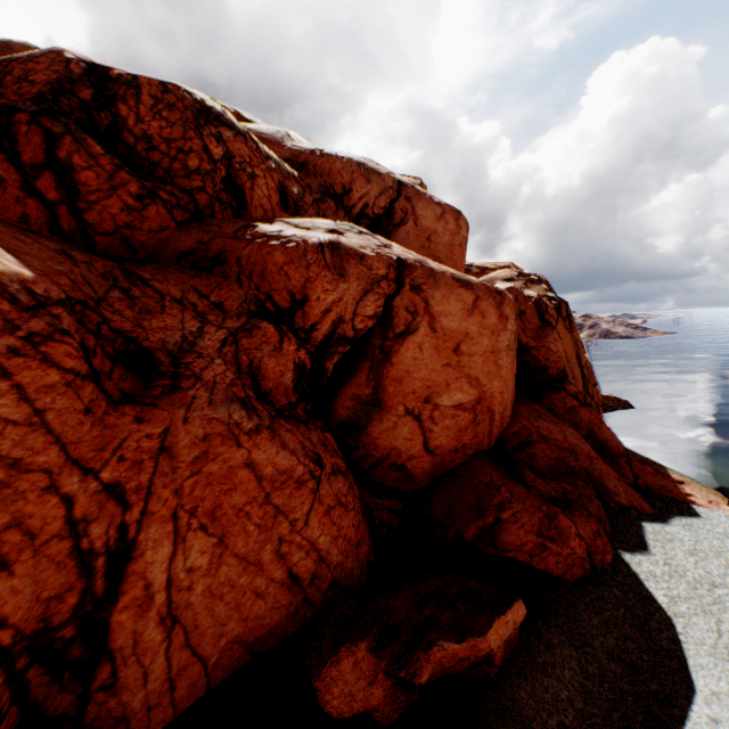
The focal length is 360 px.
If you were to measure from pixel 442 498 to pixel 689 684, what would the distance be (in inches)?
351

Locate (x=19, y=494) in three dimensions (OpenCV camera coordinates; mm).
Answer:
(-6473, 2450, 6848)

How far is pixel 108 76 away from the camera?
14.2 metres

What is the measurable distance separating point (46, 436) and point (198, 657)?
6.59 meters

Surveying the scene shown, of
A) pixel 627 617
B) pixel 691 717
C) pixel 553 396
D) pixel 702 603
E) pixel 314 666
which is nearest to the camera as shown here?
pixel 314 666

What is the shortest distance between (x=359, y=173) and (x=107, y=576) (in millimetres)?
26646

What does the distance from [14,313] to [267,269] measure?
25.3 feet

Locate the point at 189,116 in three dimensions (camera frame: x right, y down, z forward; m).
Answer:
(-7.43, -10.52, 15.48)

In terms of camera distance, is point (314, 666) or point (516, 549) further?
point (516, 549)

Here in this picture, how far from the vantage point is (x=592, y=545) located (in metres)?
14.3

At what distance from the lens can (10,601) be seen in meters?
6.60

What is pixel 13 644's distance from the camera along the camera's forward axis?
6.56 m

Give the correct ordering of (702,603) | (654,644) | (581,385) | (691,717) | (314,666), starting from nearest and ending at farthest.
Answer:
1. (314,666)
2. (691,717)
3. (654,644)
4. (702,603)
5. (581,385)

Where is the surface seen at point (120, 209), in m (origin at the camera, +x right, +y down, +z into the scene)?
(-9.09, -5.78, 13.55)

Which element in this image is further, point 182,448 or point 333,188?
point 333,188

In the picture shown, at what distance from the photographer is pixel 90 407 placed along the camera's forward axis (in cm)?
813

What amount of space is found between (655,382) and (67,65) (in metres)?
70.6

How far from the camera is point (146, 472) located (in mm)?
8891

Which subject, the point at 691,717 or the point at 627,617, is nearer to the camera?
the point at 691,717

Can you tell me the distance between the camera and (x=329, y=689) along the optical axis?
809cm

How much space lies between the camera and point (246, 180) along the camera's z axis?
17734mm

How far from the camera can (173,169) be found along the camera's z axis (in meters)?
15.1

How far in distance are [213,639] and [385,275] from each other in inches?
540
